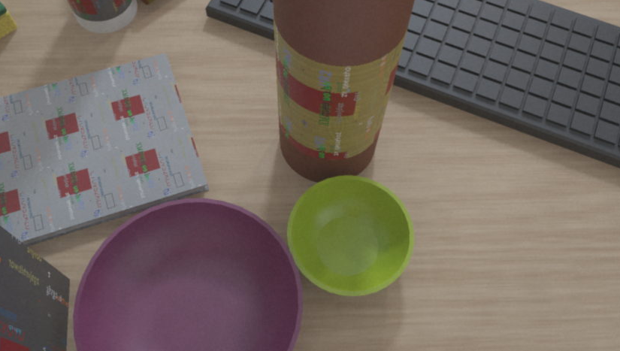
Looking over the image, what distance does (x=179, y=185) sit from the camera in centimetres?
43.1

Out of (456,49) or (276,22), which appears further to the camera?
(456,49)

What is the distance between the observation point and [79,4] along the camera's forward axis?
1.544 ft

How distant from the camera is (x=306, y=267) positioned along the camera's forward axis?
399 millimetres

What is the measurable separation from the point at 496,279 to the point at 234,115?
0.235 metres

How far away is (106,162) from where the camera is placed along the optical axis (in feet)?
1.435

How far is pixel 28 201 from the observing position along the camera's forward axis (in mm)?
423

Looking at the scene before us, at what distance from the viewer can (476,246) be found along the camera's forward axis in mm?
427

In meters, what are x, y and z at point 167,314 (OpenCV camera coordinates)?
(-0.096, 0.094, 0.397)

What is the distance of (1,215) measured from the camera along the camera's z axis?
41.8 centimetres

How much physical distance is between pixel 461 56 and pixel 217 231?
24.6cm

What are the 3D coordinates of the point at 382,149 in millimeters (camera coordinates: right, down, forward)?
(57, -20, 459)

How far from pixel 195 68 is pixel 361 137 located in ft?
0.575

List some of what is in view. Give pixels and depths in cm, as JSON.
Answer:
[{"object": "bowl", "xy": [190, 286], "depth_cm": 40.5}]

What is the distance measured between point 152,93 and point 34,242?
5.57 inches

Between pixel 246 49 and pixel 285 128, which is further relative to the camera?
pixel 246 49

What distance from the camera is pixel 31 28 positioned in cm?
50.2

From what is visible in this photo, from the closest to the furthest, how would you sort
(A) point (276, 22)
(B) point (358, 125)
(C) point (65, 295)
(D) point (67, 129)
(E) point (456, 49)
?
1. (A) point (276, 22)
2. (B) point (358, 125)
3. (C) point (65, 295)
4. (D) point (67, 129)
5. (E) point (456, 49)
